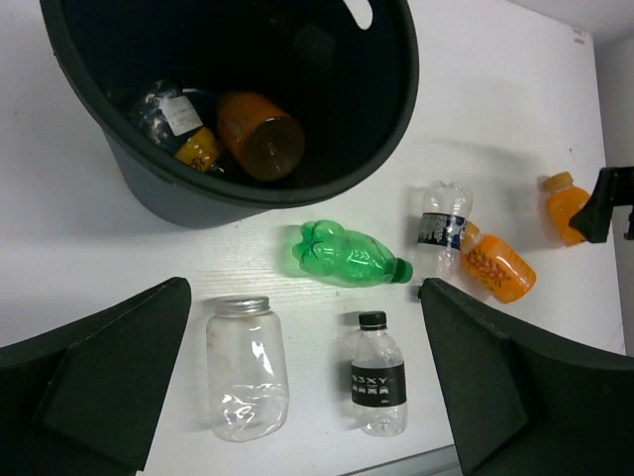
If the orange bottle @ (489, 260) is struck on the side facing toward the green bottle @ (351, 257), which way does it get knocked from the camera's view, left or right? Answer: right
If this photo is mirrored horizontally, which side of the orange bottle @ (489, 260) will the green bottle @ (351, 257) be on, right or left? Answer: right
